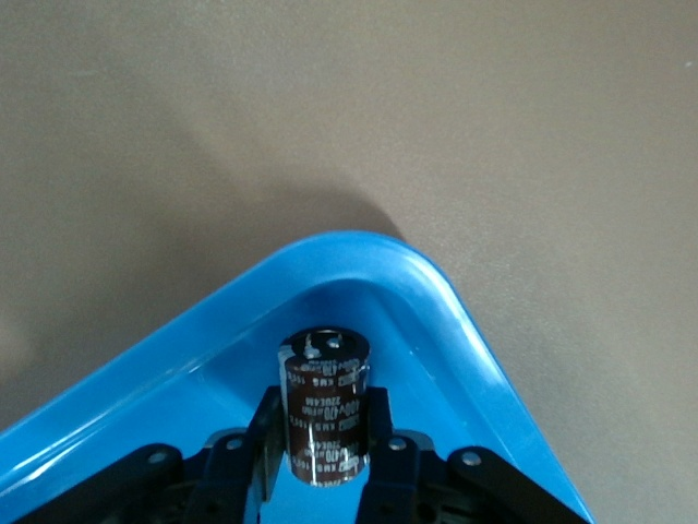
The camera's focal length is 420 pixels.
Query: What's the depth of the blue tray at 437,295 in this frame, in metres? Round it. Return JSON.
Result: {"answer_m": 0.12}
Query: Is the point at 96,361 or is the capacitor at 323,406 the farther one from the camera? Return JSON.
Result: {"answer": "point at 96,361"}
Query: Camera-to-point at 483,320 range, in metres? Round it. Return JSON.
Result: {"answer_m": 0.16}
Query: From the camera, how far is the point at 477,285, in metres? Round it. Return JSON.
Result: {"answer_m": 0.16}
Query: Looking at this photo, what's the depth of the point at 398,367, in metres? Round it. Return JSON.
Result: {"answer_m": 0.16}
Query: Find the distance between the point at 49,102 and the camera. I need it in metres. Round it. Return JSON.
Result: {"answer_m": 0.13}
